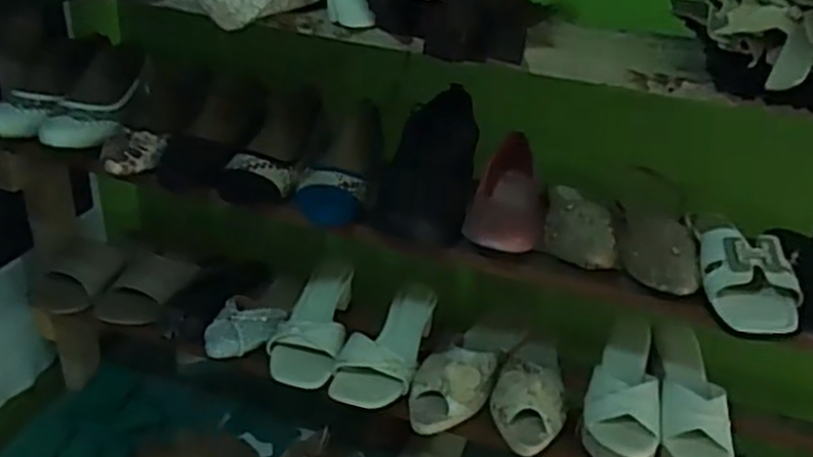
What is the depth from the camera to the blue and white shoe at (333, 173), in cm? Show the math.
Edge pixels: (371, 101), (317, 225)
Actual span across the view ≈ 16.1 cm
Span in the image = √((371 − 317)² + (225 − 101)²) = 135 px
Focal length ≈ 780 px
Depth = focal length × actual span ÷ span in the image = 780 × 16.1 ÷ 135 = 93.0 cm
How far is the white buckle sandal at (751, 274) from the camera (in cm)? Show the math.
Edge pixels: (729, 221), (729, 329)
Actual span across the view ≈ 11.4 cm
Span in the image = 329 − 221 = 108 px
Depth = focal length × actual span ÷ span in the image = 780 × 11.4 ÷ 108 = 82.3 cm
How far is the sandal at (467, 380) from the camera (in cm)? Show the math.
Edge pixels: (486, 325), (420, 434)
Actual span across the view ≈ 16.3 cm
Span in the image = √((486 − 420)² + (434 − 325)²) = 127 px
Depth = focal length × actual span ÷ span in the image = 780 × 16.3 ÷ 127 = 100.1 cm
